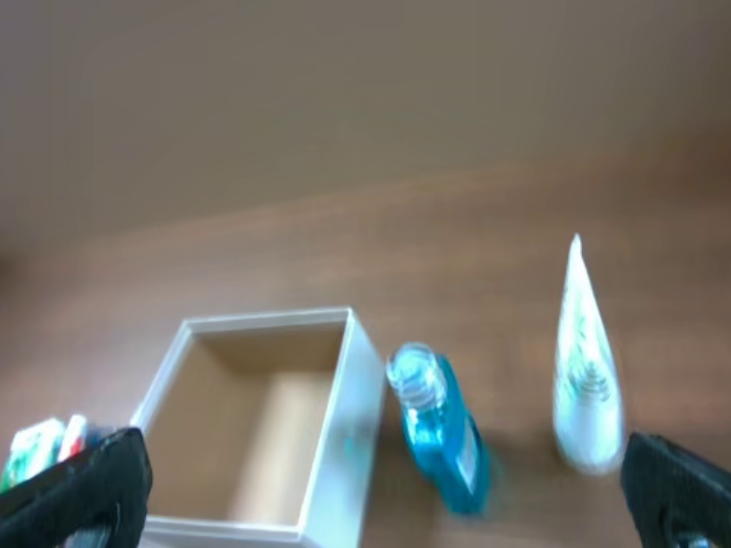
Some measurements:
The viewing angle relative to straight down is 47 degrees.
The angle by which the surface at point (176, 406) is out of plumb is 0 degrees.
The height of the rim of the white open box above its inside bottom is 10.1cm.
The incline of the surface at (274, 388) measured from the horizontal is 1 degree.
